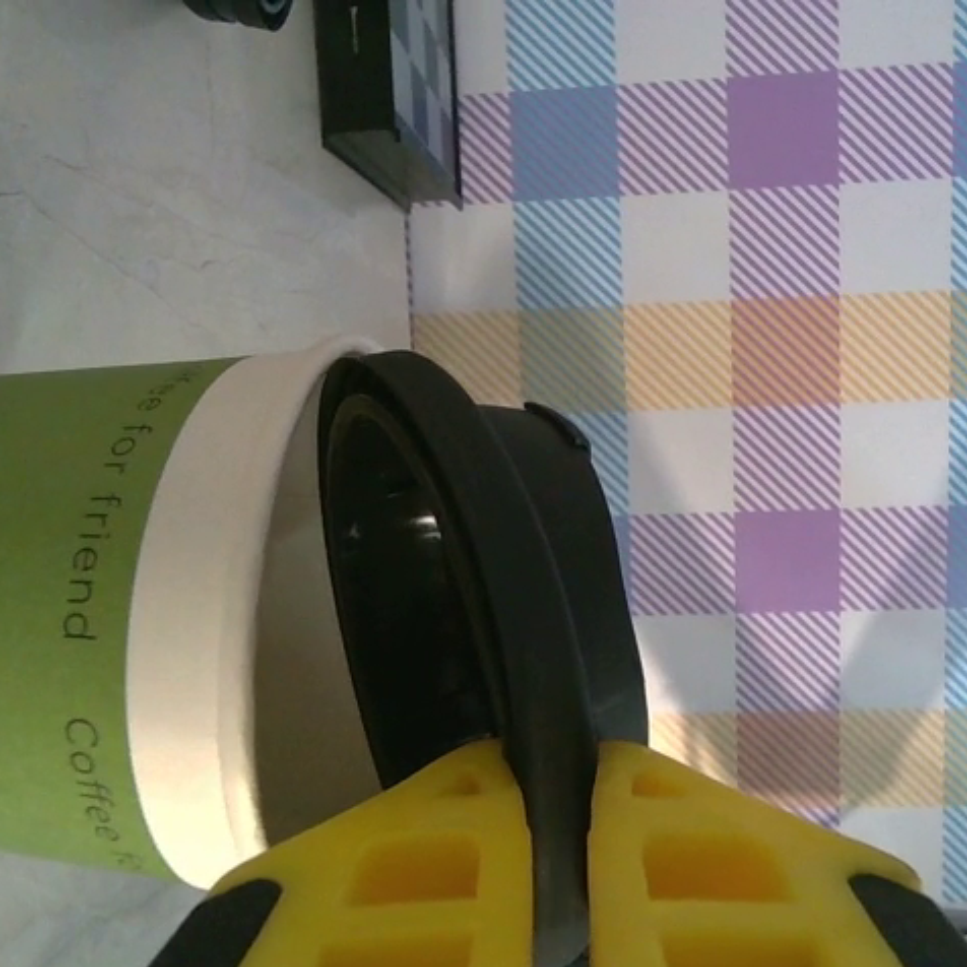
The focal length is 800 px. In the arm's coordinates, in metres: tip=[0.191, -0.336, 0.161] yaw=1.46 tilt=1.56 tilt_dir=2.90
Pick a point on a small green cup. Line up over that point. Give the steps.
Small green cup: pixel (55, 610)
Where the gripper would land: (204, 806)
Offset right in the image ≈ -0.022 m
Offset up in the image ≈ 0.011 m
Image right, in the arm's axes = (cos(yaw), sin(yaw)) = (cos(1.46), sin(1.46)) = (0.111, 0.994)
Image up, in the arm's axes = (-sin(yaw), cos(yaw)) = (-0.994, 0.111)
Move = offset right × image right + offset up × image up = -0.022 × (0.111, 0.994) + 0.011 × (-0.994, 0.111) = (-0.013, -0.021) m
Goal = tip + move = (0.191, -0.336) + (-0.013, -0.021) = (0.178, -0.357) m
Distance to move = √((-0.013)² + (-0.021)²) = 0.025 m
Already lined up (within 0.02 m)? 0.025 ≥ 0.02, so no
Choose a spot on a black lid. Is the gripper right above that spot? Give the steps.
Black lid: pixel (502, 571)
Where the gripper would land: (204, 806)
Offset right in the image ≈ -0.032 m, ignoring height (the point only appears right of the landing spot because of the viewpoint)
Offset up in the image ≈ 0.001 m
Image right, in the arm's axes = (cos(yaw), sin(yaw)) = (cos(1.46), sin(1.46)) = (0.111, 0.994)
Image up, in the arm's axes = (-sin(yaw), cos(yaw)) = (-0.994, 0.111)
Move = offset right × image right + offset up × image up = -0.032 × (0.111, 0.994) + 0.001 × (-0.994, 0.111) = (-0.005, -0.032) m
Goal = tip + move = (0.191, -0.336) + (-0.005, -0.032) = (0.186, -0.368) m
Distance to move = √((-0.005)² + (-0.032)²) = 0.032 m
Lined up (within 0.02 m)? 0.032 ≥ 0.02, so no
